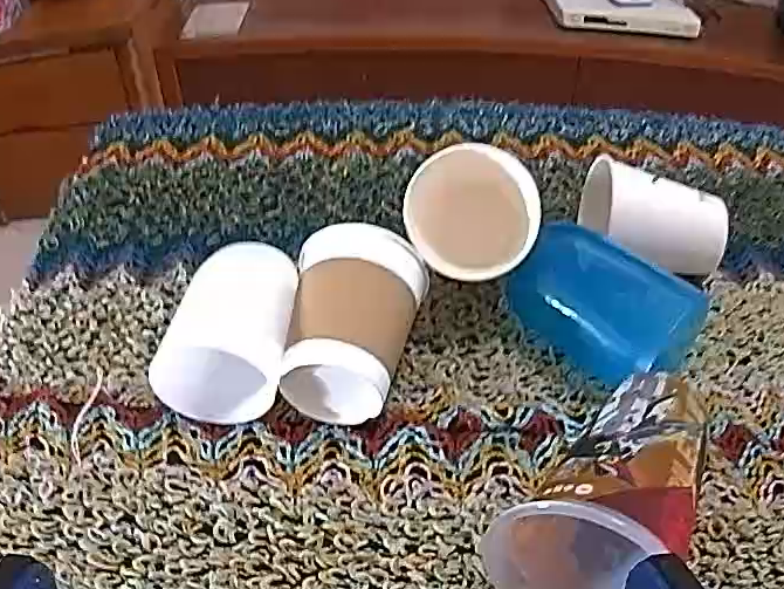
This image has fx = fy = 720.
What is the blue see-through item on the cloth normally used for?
It looks like a cup, which is normally used for holding drinks.
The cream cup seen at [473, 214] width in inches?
2.9 inches.
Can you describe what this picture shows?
Several cups, including white ones, a blue one and a printed one, lie on a colourful textured cloth with wooden furniture behind.
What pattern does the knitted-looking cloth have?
It has multicoloured bands with zigzag lines running across it.
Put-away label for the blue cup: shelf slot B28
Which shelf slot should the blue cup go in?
The blue cup should go in shelf slot B28.
